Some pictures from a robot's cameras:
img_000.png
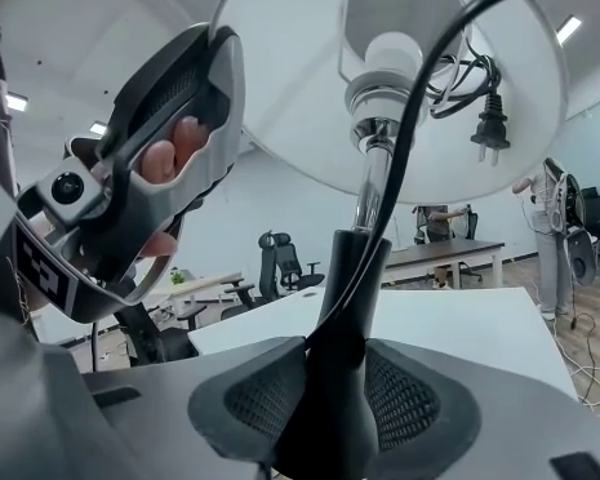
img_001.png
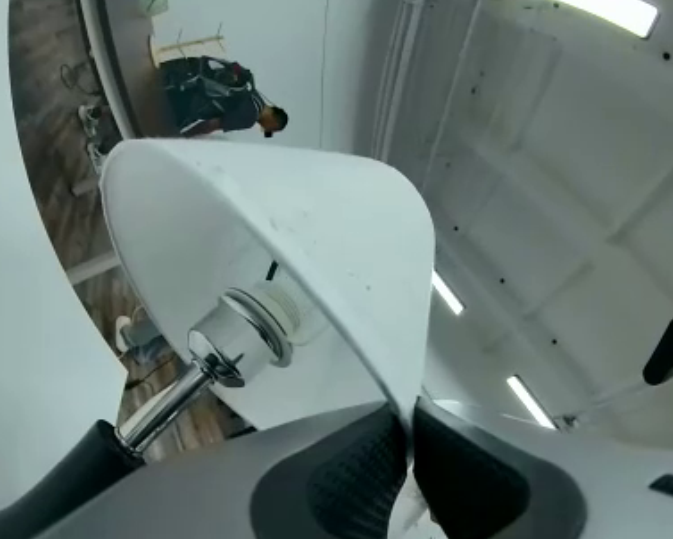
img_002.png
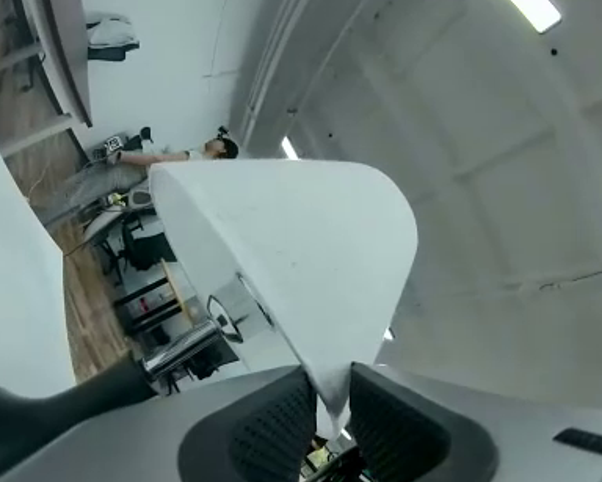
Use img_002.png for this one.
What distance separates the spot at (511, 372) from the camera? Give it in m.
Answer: The depth is 2.46 m.
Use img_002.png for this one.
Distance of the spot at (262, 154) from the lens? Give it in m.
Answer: The camera is 4.74 m from the spot at (262, 154).
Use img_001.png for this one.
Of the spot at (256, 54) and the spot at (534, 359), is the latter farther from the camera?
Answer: Yep
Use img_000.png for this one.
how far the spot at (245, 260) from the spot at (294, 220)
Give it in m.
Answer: The distance is about 1.32 m.
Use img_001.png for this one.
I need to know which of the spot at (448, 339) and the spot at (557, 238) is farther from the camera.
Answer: The spot at (448, 339), I'd say.
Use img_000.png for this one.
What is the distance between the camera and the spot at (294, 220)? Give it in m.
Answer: Roughly 3.70 m.
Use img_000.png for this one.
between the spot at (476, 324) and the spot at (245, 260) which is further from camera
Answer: Looks like the spot at (245, 260).
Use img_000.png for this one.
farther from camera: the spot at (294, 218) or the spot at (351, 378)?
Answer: The spot at (294, 218) is the more distant one.
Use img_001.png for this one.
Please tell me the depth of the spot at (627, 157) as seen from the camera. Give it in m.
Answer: 1.36 m.
